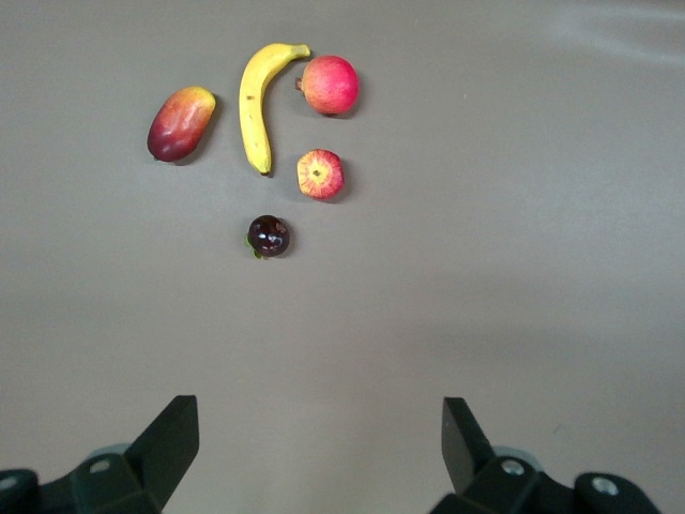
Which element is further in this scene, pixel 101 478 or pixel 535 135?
pixel 535 135

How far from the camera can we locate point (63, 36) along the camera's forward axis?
2.042ft

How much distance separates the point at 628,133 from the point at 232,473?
80.5 cm

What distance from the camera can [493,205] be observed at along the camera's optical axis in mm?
616

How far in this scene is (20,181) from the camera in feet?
2.120

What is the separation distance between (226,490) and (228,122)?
0.592 m

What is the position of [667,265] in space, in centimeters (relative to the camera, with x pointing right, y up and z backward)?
(47.8, -0.5, -61.1)

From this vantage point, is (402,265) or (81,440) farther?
(81,440)

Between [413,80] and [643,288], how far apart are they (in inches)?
18.20

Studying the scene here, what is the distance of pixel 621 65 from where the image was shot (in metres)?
0.590

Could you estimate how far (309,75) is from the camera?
0.553 meters

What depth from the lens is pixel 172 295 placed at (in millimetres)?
653

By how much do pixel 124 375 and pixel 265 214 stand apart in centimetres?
35.1

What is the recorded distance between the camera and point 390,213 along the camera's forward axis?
62.5 centimetres

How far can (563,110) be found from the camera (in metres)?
0.599

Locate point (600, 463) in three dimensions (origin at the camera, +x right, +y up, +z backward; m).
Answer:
(0.401, -0.316, -0.645)

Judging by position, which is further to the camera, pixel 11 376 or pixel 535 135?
pixel 11 376

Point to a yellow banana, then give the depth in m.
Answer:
(256,105), 0.581 m
